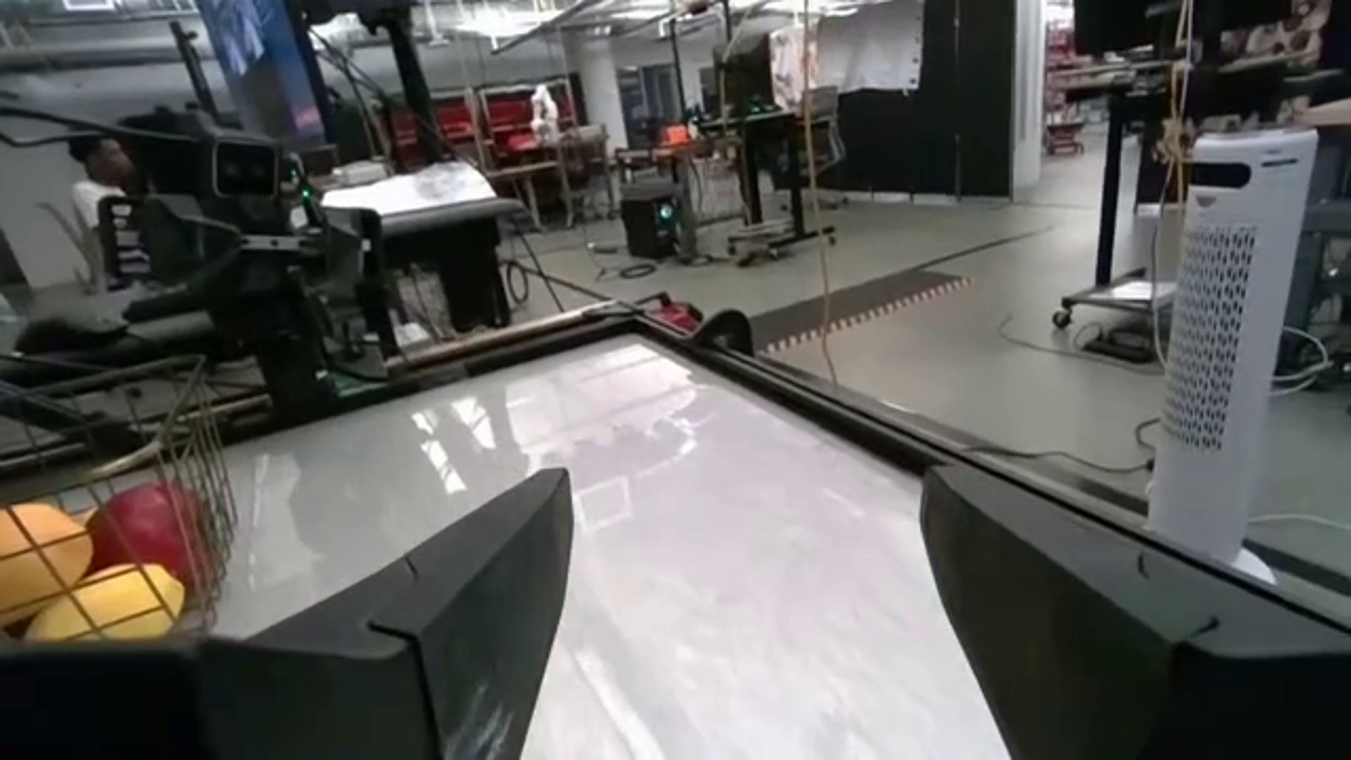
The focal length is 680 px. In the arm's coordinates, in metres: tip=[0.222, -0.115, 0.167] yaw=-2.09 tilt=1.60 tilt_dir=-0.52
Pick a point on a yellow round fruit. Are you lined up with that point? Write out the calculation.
Yellow round fruit: pixel (129, 613)
Spot straight below the gripper: below the picture
Gap right in the picture ~ -0.324 m
Gap up in the picture ~ 0.196 m
Picture right, in the arm's axes = (cos(yaw), sin(yaw)) = (cos(-2.09), sin(-2.09)) = (-0.496, -0.868)
Picture up, in the arm's axes = (-sin(yaw), cos(yaw)) = (0.868, -0.496)
Move = gap right * picture right + gap up * picture up = -0.324 * (-0.496, -0.868) + 0.196 * (0.868, -0.496) = (0.331, 0.184) m
Target = tip + move = (0.222, -0.115) + (0.331, 0.184) = (0.553, 0.069) m
Length of the move = sqrt(0.331**2 + 0.184**2) = 0.379 m
Lined up (within 0.02 m)? 0.379 >= 0.02, so no
